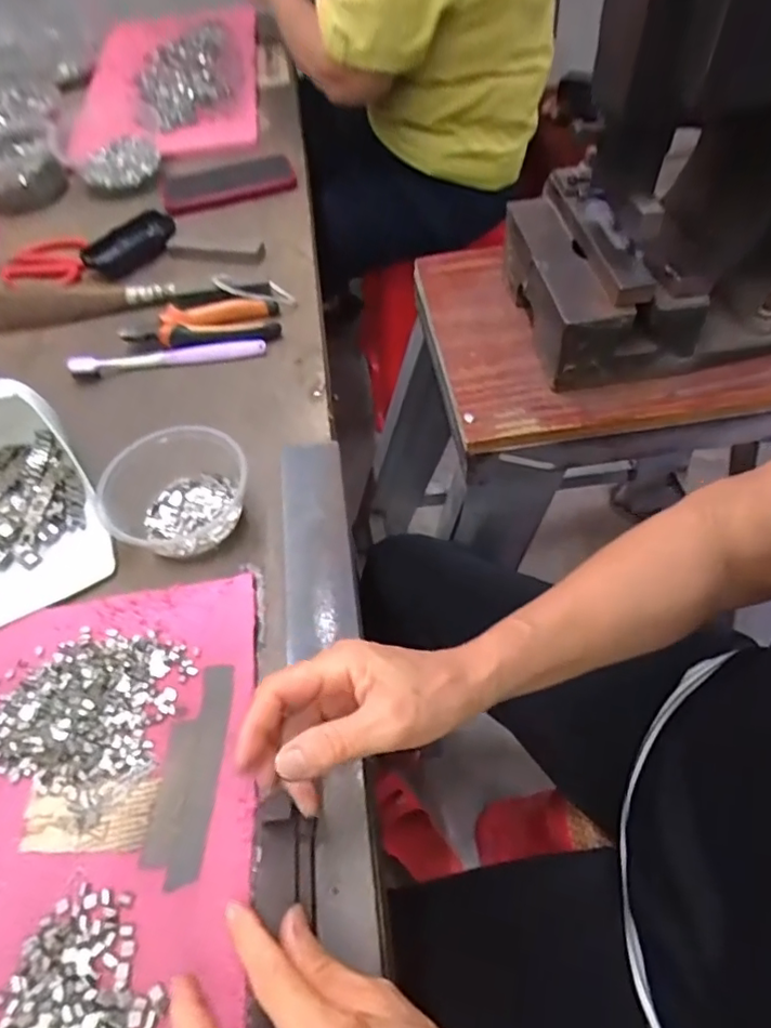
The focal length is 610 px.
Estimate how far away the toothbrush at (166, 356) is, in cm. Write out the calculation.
Opposite edges: (66, 368), (266, 349)
Actual span parallel to the image plane ≈ 19.4 cm
Span in pixels = √((266 - 66)² + (368 - 349)²) = 201 px
Distance from the camera = focal length · actual span / span in pixels = 610 · 19.4 / 201 = 58.9 cm
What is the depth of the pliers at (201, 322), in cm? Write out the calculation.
Opposite edges: (121, 332), (280, 322)
Actual span parallel to the image plane ≈ 15.8 cm
Span in pixels = √((280 - 121)² + (332 - 322)²) = 159 px
Distance from the camera = focal length · actual span / span in pixels = 610 · 15.8 / 159 = 60.6 cm
